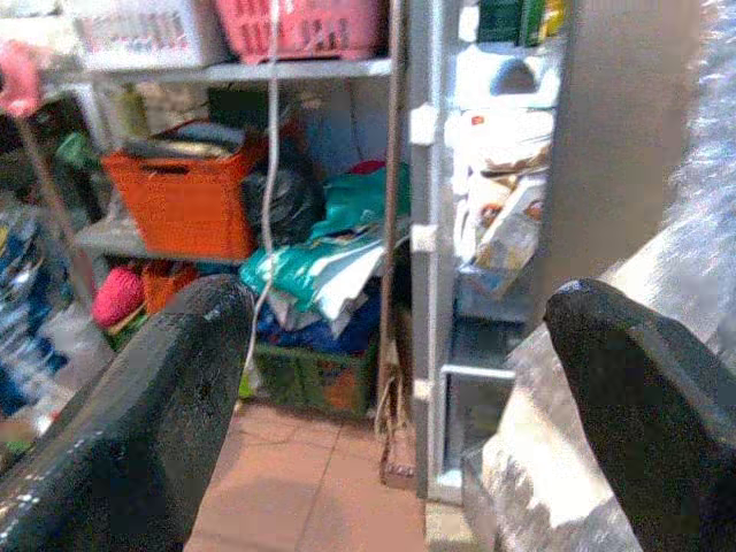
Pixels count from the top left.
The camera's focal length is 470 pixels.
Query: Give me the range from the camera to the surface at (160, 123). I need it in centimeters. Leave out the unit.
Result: 114.4
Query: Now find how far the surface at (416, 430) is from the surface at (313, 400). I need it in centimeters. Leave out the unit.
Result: 32.4
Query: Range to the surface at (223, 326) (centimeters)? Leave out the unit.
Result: 8.3
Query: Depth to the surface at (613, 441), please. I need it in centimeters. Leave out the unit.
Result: 7.9
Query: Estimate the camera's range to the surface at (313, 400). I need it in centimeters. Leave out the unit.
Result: 101.2
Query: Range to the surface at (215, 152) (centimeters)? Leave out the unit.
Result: 80.3
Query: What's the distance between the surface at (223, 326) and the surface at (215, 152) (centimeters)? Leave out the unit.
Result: 78.8
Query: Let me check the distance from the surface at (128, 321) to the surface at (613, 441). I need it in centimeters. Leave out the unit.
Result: 108.0
